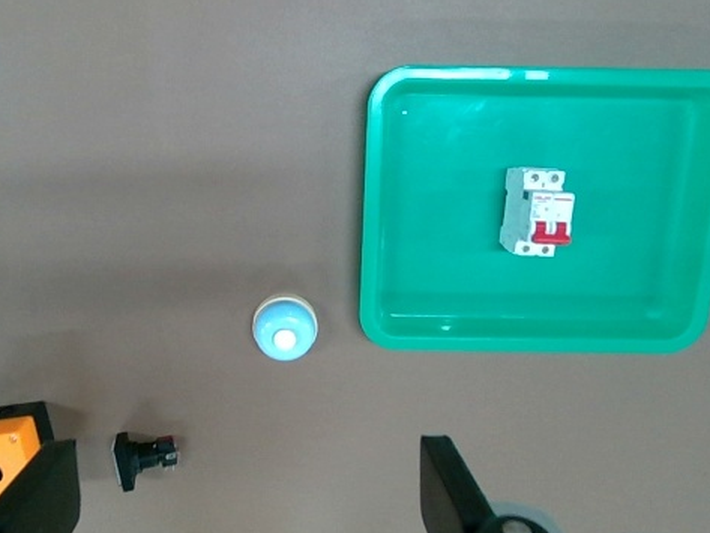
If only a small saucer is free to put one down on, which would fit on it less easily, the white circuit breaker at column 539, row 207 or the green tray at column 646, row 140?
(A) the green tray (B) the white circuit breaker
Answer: A
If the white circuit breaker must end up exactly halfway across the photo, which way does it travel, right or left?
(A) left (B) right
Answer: A
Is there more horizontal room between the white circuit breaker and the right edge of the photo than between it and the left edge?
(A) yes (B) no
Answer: B
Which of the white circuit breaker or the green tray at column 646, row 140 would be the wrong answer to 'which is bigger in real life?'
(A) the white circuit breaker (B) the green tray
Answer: A
